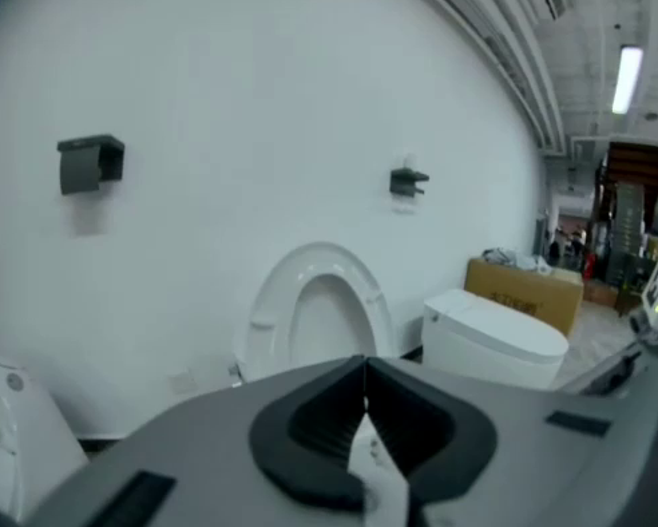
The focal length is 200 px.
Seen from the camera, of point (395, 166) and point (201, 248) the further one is point (395, 166).
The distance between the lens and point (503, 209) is 1488 millimetres.
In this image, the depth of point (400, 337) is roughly 1061 millimetres.
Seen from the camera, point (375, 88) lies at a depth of 745 millimetres.
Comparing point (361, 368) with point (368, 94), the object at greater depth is point (368, 94).
